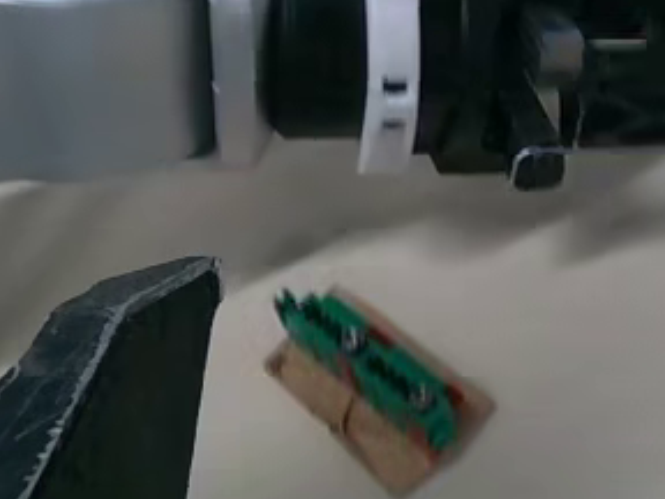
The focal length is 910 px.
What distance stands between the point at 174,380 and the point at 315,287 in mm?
136

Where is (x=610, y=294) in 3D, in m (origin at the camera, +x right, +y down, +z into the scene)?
(0.066, 0.011, 0.207)

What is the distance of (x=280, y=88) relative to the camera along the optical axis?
0.636ft

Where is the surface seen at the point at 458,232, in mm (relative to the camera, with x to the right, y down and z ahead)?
(32, -5, 228)

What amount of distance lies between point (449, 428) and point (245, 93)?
8.2cm

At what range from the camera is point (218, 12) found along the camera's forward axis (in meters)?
0.179

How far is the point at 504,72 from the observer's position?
18.8 centimetres

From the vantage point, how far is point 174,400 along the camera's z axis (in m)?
0.091

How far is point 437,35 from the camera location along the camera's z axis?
7.30 inches

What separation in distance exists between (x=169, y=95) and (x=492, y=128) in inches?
2.75

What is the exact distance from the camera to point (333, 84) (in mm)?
192

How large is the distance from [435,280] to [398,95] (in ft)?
0.171

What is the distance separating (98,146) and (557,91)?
98 mm

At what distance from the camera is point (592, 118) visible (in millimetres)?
193

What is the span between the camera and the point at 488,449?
0.191 metres

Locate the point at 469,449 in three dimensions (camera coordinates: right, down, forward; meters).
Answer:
(0.030, 0.042, 0.192)

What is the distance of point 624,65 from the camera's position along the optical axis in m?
0.186

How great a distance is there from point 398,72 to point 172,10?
46mm
